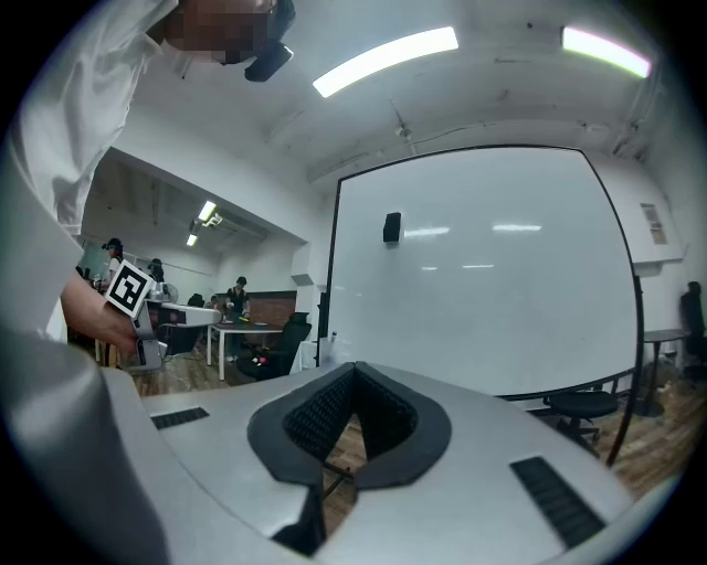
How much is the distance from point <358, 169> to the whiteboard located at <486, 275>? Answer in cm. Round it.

246 cm

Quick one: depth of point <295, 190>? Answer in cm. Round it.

228 cm

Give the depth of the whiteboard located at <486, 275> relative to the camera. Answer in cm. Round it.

43 cm

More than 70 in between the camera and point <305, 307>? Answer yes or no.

Yes

